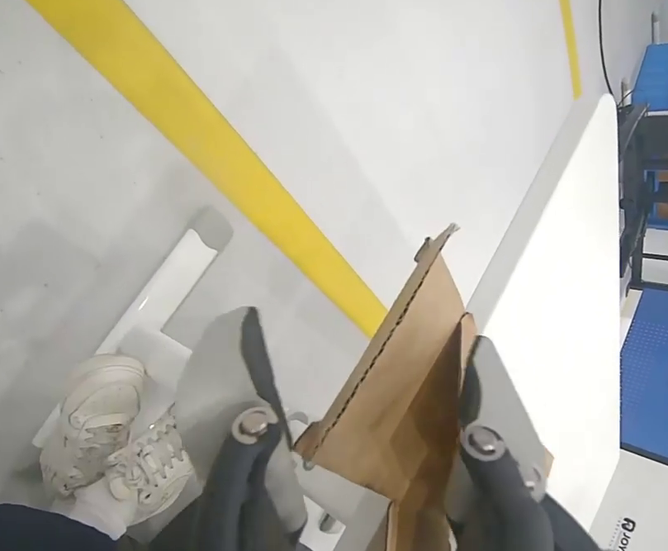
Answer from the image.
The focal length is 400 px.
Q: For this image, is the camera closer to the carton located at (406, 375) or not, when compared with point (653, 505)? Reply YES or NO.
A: YES.
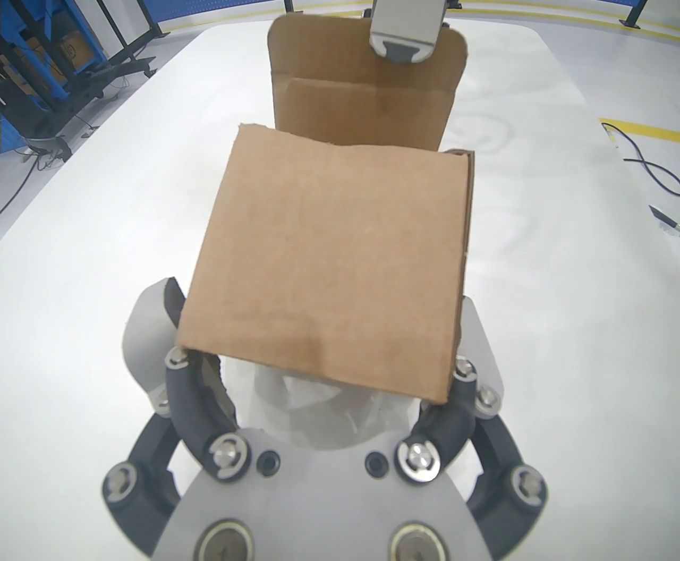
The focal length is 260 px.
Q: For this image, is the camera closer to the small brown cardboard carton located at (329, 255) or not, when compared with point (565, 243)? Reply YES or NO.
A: YES.
